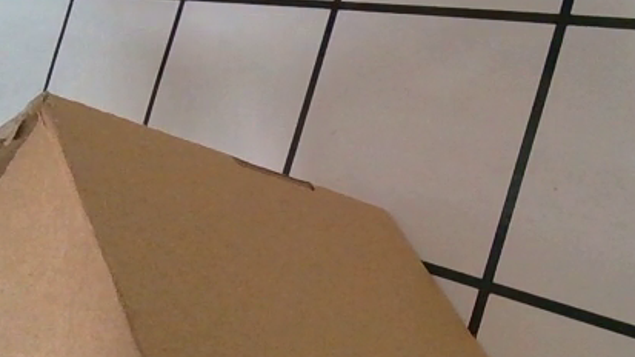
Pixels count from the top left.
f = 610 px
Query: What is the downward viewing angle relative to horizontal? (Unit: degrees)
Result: 56°.
